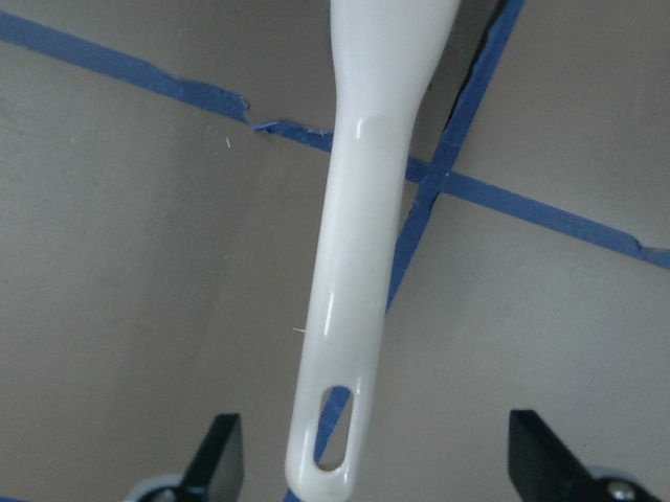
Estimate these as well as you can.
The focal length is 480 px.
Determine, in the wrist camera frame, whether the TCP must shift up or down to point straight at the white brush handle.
up
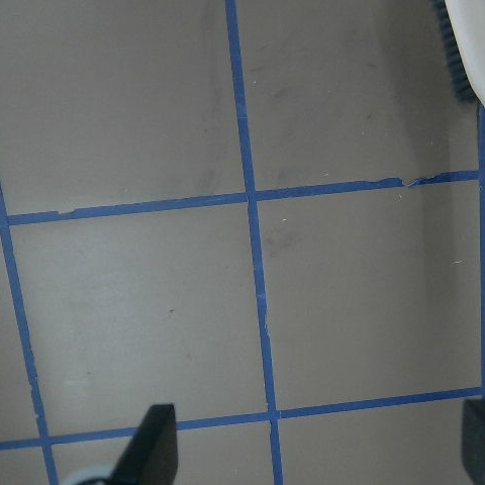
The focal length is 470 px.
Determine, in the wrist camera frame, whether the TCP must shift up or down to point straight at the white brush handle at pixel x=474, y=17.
up
